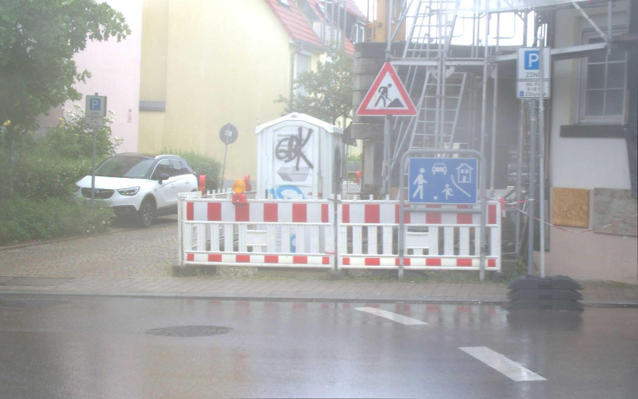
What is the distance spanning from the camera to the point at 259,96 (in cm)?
4090

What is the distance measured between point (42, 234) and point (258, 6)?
21591 millimetres

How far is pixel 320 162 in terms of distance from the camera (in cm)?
1605

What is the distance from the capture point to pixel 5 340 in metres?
10.2

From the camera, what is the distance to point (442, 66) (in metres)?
15.5

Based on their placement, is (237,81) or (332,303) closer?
(332,303)

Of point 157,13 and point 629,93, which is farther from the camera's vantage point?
point 157,13

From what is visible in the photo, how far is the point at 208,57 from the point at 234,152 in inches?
319

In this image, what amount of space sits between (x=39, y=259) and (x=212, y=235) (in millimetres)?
2873

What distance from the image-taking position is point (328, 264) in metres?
15.1

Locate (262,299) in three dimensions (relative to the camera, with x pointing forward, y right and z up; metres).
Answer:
(13.53, -0.65, -1.23)

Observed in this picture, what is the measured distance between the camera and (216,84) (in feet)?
136

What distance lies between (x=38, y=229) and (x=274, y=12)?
21.6 m

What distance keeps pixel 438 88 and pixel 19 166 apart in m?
9.14

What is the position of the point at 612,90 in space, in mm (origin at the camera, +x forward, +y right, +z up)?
(15091, 3926, 1378)

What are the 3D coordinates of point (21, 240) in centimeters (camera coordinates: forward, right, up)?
(2004, -521, -79)

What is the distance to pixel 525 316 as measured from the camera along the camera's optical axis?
483 inches

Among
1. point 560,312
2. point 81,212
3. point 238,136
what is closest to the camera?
point 560,312

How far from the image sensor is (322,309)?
15.2m

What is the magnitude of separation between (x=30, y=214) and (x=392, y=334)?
1171 cm

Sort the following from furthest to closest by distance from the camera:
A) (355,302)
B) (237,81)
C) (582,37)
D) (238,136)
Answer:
(237,81), (238,136), (582,37), (355,302)

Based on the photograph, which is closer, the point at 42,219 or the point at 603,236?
the point at 603,236

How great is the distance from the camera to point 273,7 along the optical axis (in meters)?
40.7
